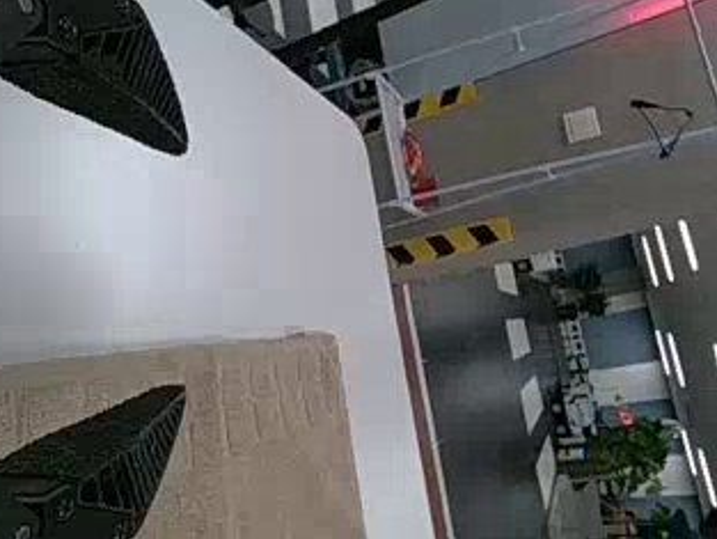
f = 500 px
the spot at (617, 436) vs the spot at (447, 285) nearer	The spot at (447, 285).
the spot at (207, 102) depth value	0.39 meters.
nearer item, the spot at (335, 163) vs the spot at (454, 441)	The spot at (335, 163).
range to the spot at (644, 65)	1.85 meters.
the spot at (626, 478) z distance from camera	7.64 meters.
